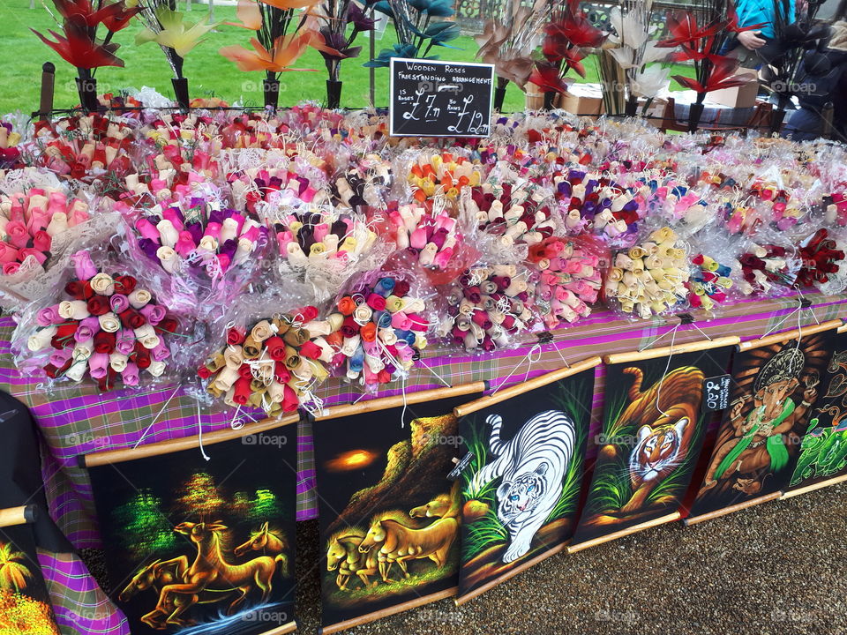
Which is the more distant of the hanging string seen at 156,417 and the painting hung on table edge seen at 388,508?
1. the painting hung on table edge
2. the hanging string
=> 1. the painting hung on table edge
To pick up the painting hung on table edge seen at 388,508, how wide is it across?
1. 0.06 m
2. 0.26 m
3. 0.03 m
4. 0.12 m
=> 2. 0.26 m
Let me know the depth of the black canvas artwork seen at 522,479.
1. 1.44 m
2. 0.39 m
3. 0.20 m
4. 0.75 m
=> 1. 1.44 m
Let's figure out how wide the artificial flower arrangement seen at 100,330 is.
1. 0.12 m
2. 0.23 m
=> 2. 0.23 m
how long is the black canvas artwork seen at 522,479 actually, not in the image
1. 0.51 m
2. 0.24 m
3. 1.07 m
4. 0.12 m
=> 1. 0.51 m
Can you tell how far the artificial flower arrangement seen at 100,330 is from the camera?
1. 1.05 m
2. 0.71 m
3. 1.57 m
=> 1. 1.05 m
